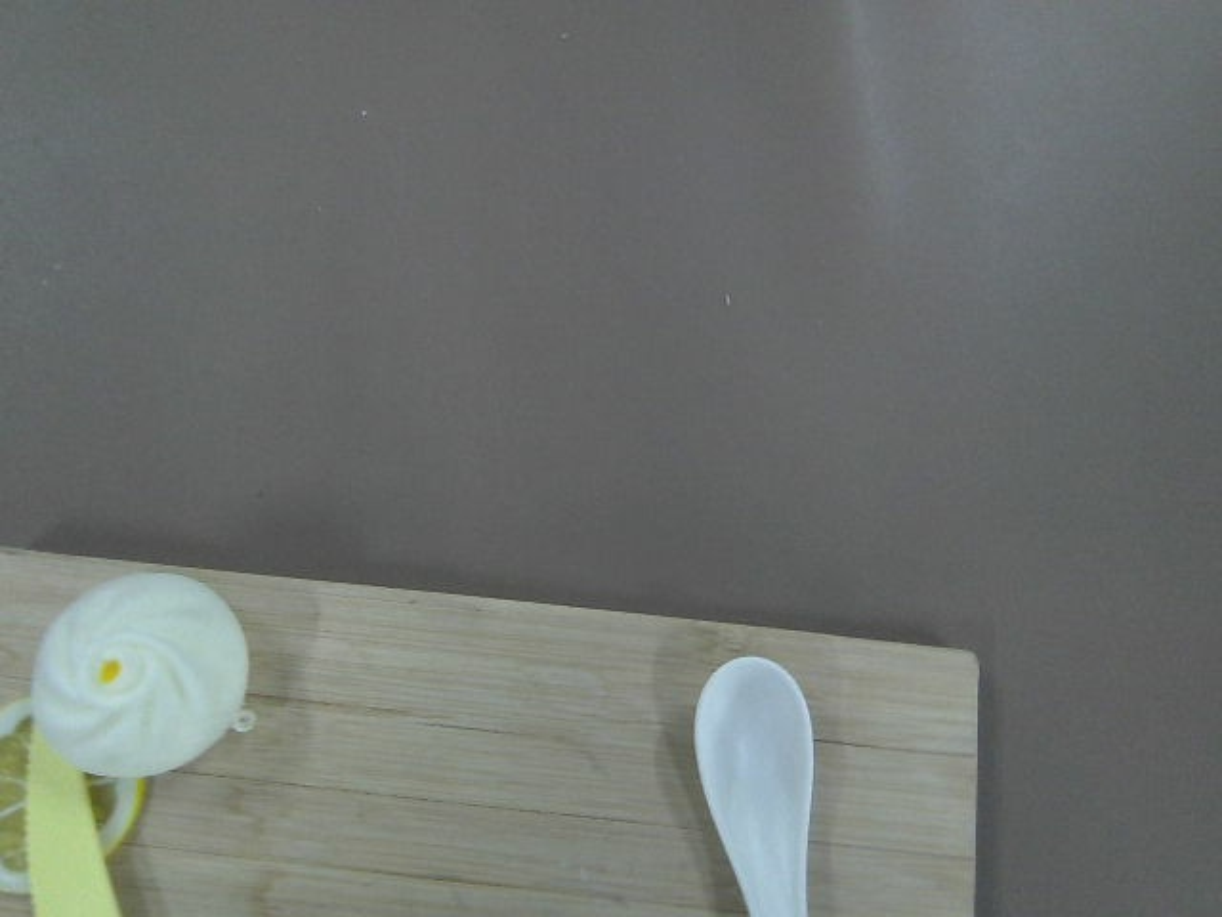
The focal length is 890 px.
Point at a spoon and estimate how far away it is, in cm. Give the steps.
Pixel: (753, 717)
Opposite edges: (703, 787), (812, 787)
Size in pixels = 812 - 703 = 109 px
Physical size ≈ 3.3 cm
Distance = focal length × physical size / size in pixels = 890 × 3.3 / 109 = 26.9 cm
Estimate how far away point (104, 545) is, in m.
0.301
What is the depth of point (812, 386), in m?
0.328
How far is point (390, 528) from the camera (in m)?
0.308
